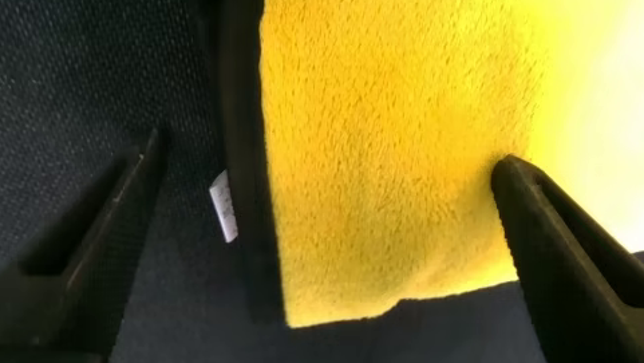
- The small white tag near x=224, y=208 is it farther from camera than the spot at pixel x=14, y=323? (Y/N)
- Y
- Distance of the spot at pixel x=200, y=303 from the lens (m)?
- Roughly 0.150 metres
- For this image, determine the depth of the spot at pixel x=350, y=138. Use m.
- Roughly 0.114 metres
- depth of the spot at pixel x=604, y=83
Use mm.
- Roughly 130 millimetres
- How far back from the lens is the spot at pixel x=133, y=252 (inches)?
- Roughly 3.9 inches
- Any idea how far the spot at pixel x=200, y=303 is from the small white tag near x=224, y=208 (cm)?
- Roughly 4.1 centimetres
